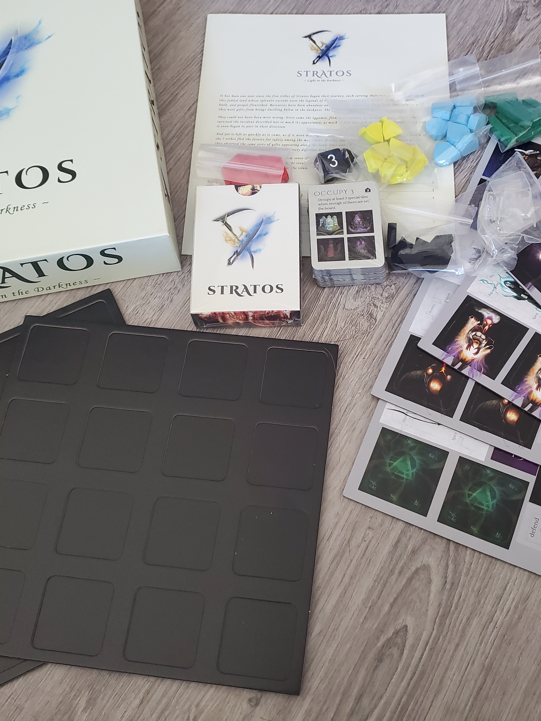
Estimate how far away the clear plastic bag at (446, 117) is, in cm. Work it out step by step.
Edge pixels: (430, 69), (469, 154)
True size ≈ 6.6 cm
Size in pixels = √((469 − 430)² + (154 − 69)²) = 94 px
Focal length ≈ 760 px
Distance = focal length × true size ÷ size in pixels = 760 × 6.6 ÷ 94 = 53.4 cm
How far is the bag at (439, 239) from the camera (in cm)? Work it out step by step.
Edge pixels: (387, 244), (482, 244)
True size ≈ 6.1 cm
Size in pixels = 482 − 387 = 95 px
Distance = focal length × true size ÷ size in pixels = 760 × 6.1 ÷ 95 = 48.8 cm
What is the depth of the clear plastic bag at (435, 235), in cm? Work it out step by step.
Edge pixels: (387, 242), (482, 242)
True size ≈ 6.1 cm
Size in pixels = 482 − 387 = 95 px
Distance = focal length × true size ÷ size in pixels = 760 × 6.1 ÷ 95 = 48.8 cm
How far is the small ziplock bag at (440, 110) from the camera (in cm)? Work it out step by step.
Edge pixels: (429, 69), (466, 155)
True size ≈ 6.6 cm
Size in pixels = √((466 − 429)² + (155 − 69)²) = 94 px
Distance = focal length × true size ÷ size in pixels = 760 × 6.6 ÷ 94 = 53.4 cm
